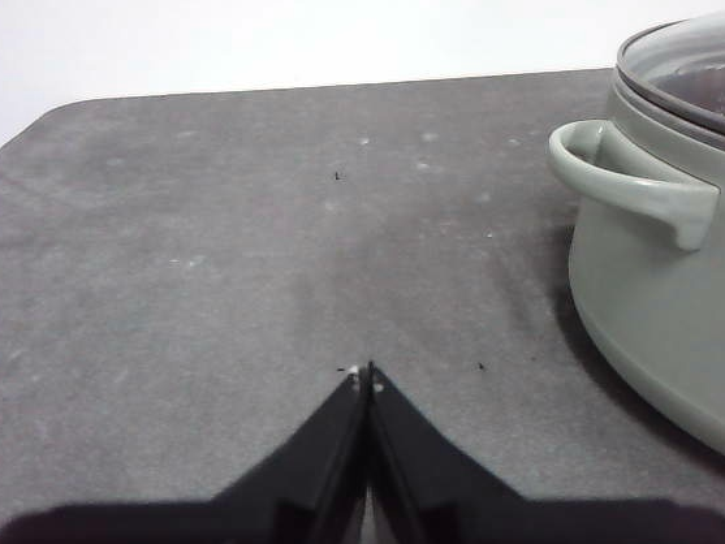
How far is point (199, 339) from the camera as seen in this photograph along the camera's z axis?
1.106ft

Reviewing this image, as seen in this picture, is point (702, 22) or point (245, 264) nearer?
point (702, 22)

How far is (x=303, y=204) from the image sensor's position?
1.558 ft

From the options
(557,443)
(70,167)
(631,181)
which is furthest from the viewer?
(70,167)

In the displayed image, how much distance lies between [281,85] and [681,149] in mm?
614

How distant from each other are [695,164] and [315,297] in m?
0.225

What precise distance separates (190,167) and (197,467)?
35.4cm

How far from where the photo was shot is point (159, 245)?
43.1 centimetres

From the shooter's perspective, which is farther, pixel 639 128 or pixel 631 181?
pixel 639 128

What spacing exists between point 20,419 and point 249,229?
0.202 metres

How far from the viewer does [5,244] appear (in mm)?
443

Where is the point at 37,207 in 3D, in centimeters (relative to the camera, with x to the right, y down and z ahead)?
(-26.9, -5.3, 49.3)

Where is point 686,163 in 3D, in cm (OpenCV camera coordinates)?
(11.1, -3.7, 20.3)

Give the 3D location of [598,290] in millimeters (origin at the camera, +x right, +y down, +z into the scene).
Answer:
(106, 9, 267)

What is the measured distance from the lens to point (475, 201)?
46.4 centimetres

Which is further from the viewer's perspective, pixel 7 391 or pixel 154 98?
pixel 154 98

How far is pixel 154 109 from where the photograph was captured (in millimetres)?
701

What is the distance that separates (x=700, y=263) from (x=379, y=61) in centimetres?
60.1

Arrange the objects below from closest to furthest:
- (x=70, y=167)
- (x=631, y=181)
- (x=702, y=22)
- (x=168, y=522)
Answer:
(x=168, y=522) → (x=631, y=181) → (x=702, y=22) → (x=70, y=167)

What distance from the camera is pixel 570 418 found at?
0.275m

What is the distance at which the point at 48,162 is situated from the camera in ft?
1.901

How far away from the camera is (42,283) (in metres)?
0.395

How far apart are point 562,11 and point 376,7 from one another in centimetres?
22.8
